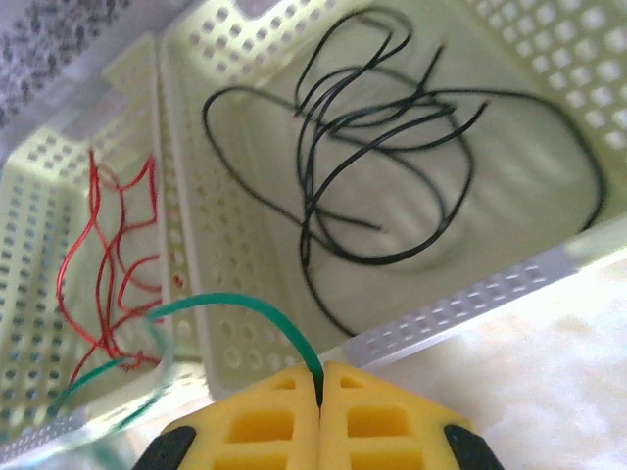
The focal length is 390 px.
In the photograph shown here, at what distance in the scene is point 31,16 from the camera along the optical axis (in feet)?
1.551

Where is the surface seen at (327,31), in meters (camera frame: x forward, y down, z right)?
(0.325, -0.176, 0.012)

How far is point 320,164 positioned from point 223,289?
0.410ft

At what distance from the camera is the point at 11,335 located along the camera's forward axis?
0.308 m

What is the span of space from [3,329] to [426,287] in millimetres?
328

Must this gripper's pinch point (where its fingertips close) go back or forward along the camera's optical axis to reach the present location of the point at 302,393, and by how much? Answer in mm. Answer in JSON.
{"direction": "back", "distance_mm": 19}

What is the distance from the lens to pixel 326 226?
0.851 feet

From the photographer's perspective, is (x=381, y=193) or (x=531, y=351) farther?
(x=381, y=193)

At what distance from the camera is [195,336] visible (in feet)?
0.642

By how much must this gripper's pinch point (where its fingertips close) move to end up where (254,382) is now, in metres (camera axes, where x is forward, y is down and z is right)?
(0.087, 0.032, -0.029)

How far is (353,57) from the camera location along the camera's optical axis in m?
0.303

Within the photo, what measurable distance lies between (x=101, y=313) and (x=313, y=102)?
264mm

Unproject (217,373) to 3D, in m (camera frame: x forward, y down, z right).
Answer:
(0.165, 0.058, -0.041)

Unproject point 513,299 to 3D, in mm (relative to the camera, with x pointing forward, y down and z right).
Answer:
(119, 19, 62)

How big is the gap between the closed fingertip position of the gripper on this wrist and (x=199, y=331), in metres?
0.098

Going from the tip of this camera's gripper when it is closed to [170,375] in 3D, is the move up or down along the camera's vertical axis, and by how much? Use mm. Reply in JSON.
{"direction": "down", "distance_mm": 30}

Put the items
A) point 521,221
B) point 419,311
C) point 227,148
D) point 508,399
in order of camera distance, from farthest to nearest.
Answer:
1. point 227,148
2. point 521,221
3. point 508,399
4. point 419,311

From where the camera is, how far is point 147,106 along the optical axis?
37.9 cm

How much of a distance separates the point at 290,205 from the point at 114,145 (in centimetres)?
23.9

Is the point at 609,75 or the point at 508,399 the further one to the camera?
the point at 508,399

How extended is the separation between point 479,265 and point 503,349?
0.141 feet

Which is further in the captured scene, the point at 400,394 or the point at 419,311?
the point at 419,311

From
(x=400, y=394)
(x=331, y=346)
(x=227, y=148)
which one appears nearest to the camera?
(x=400, y=394)

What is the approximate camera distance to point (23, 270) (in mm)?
342

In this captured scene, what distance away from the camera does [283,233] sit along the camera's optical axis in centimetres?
27.5

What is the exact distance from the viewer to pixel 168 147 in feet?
0.814

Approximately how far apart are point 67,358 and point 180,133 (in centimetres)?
23.4
